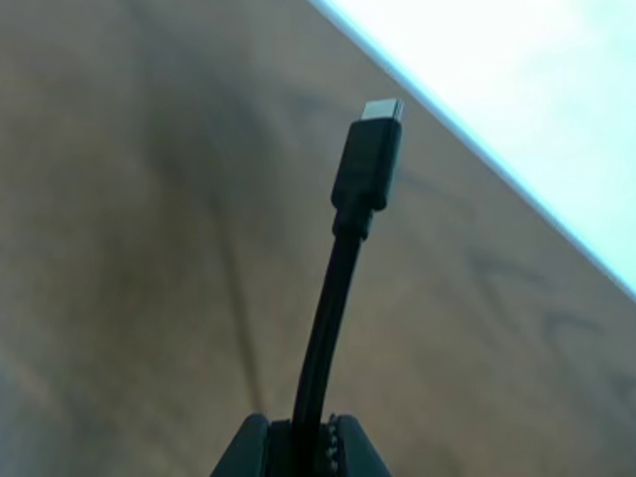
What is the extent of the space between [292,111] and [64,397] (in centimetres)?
23.7

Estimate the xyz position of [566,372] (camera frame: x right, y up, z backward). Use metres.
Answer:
(0.217, -0.117, -0.477)

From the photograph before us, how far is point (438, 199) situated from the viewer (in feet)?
1.466

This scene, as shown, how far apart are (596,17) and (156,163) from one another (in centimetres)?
29.6

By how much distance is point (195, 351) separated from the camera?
308 mm

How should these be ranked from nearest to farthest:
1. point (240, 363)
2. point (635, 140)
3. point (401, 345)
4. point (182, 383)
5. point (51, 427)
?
1. point (51, 427)
2. point (182, 383)
3. point (240, 363)
4. point (401, 345)
5. point (635, 140)

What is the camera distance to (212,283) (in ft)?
1.066

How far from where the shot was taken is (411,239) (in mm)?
420

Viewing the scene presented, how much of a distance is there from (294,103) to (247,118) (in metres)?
0.042

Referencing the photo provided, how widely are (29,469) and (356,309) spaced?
215 mm

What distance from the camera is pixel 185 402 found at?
298 millimetres

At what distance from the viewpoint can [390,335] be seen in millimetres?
385

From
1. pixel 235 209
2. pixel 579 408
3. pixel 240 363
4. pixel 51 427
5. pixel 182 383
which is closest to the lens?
pixel 51 427

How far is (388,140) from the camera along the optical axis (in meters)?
0.112

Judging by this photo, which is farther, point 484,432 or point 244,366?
point 484,432

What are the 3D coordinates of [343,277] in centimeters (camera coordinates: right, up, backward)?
(0.5, -0.8, -10.5)

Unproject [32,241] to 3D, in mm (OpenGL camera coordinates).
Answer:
(-148, -1, -278)

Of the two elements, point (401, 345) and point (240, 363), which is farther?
point (401, 345)

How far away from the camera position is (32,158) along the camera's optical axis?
28.9 cm

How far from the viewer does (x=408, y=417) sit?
1.233 ft

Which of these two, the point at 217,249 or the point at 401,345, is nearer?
the point at 217,249

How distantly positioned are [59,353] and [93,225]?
0.071 metres

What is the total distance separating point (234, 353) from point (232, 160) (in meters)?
0.123
